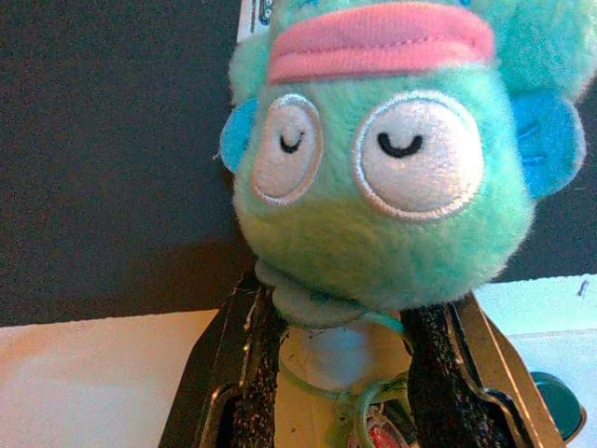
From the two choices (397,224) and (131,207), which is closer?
(397,224)

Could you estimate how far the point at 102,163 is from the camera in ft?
0.42

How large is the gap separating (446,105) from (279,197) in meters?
0.03

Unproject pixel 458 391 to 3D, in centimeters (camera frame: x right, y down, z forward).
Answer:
(2.7, 2.9, 6.6)

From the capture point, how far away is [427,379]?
3.06 inches

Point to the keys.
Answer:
[373,429]

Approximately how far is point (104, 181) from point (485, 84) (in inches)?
4.57

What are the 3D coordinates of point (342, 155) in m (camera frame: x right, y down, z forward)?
(0.007, -0.012, 0.067)

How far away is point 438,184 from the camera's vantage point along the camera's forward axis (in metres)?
0.06

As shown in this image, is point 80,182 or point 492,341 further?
point 80,182

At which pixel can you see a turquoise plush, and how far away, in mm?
[392,160], 65 mm

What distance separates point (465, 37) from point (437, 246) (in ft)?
0.12

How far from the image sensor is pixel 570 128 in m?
0.07

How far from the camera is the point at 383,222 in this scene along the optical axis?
0.215ft

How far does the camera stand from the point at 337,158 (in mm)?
68

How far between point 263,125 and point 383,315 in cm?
5.0

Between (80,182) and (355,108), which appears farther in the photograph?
(80,182)

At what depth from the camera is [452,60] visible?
0.07 m

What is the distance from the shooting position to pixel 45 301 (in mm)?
127
